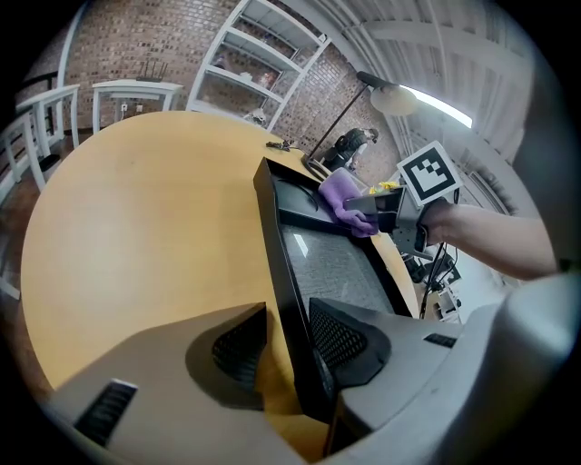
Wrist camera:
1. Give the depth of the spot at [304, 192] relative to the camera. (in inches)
9.0 inches
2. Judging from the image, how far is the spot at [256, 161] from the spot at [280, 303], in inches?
12.5 inches
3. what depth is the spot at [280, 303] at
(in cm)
11.9 centimetres
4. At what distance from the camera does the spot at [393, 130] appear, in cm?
256.6 centimetres
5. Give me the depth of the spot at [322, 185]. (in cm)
26.2 centimetres
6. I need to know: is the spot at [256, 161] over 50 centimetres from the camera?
no
